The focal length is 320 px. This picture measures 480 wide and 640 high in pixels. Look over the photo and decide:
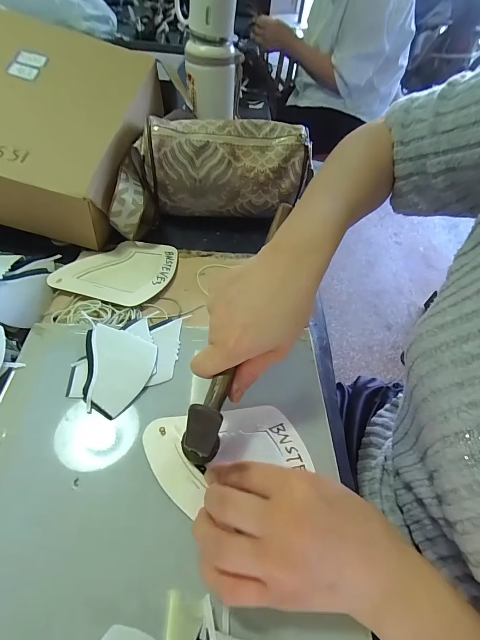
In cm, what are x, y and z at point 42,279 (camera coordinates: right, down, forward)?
(-23.1, -4.8, 37.4)

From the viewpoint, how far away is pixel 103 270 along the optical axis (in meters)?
0.401

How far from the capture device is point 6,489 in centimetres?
23.7

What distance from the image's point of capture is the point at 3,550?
0.703 feet

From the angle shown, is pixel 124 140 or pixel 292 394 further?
pixel 124 140

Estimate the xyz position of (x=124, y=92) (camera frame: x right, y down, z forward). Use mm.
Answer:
(-193, -381, 537)

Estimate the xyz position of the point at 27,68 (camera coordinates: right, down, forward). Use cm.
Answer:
(-28.0, -33.2, 42.2)

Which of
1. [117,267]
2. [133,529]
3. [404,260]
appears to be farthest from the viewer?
[404,260]

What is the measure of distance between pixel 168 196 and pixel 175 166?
0.050 meters

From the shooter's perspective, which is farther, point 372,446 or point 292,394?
point 372,446

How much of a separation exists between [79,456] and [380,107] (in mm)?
1528

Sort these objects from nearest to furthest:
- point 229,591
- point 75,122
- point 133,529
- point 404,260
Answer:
point 229,591 → point 133,529 → point 75,122 → point 404,260

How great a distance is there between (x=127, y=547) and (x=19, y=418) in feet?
0.450

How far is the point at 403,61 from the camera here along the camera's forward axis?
3.767 feet

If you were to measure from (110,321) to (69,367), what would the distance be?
2.86 inches

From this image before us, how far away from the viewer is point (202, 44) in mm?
510

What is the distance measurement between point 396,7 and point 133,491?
4.569 feet

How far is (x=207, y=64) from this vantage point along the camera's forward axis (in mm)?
514

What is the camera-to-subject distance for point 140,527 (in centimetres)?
23.6

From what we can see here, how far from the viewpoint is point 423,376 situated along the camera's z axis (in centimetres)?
23.4

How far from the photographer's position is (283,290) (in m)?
0.237

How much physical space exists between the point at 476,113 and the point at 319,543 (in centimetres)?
30.9

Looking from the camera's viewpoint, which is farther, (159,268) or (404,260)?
(404,260)
